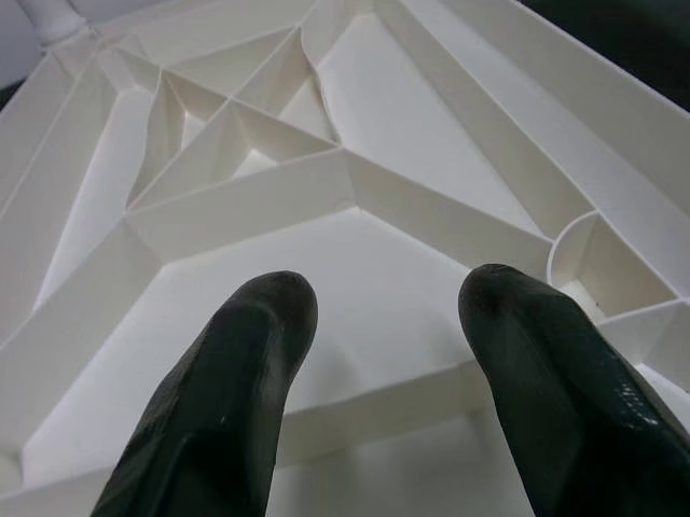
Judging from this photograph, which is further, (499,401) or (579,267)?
(579,267)

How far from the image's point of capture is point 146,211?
7.23 inches

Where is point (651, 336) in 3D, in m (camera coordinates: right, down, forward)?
(0.080, 0.021, 0.116)

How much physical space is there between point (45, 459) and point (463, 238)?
0.531 ft

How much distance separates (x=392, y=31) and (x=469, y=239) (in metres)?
0.186

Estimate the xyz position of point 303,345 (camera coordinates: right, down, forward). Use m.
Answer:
(-0.009, 0.018, 0.089)

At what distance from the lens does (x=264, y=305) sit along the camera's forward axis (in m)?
0.077

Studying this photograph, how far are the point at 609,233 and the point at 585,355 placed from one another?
8.4 cm

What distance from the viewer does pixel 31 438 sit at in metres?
0.153

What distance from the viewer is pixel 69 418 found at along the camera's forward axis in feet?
0.511

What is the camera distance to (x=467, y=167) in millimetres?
189

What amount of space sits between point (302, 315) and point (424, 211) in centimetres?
9.7

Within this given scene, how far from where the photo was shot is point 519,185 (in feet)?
0.554

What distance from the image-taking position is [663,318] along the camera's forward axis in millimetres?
112

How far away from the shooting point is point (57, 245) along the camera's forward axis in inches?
8.25

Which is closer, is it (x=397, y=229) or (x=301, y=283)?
(x=301, y=283)

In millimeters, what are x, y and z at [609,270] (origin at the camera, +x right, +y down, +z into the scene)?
(79, 4, 132)

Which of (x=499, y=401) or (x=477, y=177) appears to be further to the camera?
(x=477, y=177)

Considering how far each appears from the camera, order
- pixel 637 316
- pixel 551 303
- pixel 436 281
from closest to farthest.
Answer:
1. pixel 551 303
2. pixel 637 316
3. pixel 436 281

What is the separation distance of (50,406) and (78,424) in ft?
0.052

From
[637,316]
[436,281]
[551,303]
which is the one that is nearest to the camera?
[551,303]

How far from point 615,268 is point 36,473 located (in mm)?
192

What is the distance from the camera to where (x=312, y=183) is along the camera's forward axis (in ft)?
0.599
